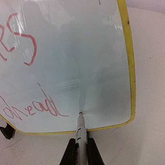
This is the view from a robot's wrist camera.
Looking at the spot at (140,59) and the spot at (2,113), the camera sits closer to the spot at (2,113).
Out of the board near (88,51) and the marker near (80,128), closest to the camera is the board.
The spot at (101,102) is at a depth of 12.7 cm.
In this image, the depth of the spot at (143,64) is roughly 24.2 cm.
